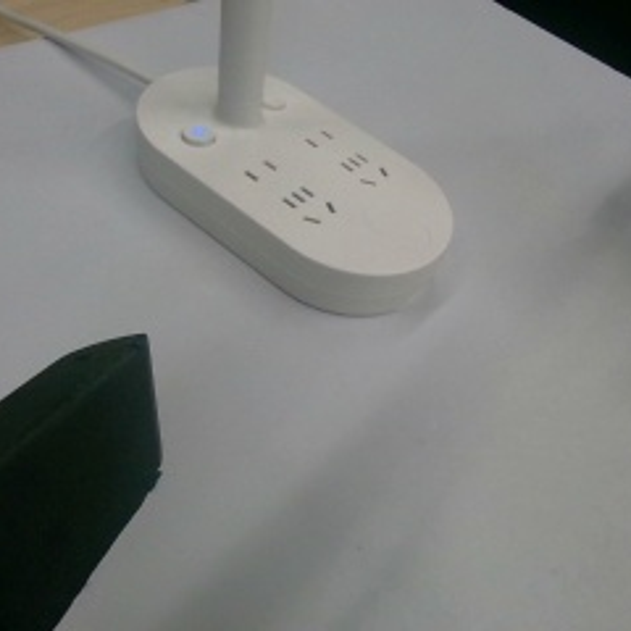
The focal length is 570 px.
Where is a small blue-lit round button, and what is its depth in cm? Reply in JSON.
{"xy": [198, 135], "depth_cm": 27.6}
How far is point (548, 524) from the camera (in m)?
0.232
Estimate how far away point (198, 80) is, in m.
0.308
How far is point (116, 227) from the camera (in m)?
0.271
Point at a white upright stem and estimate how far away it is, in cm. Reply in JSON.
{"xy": [240, 59], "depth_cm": 26.2}
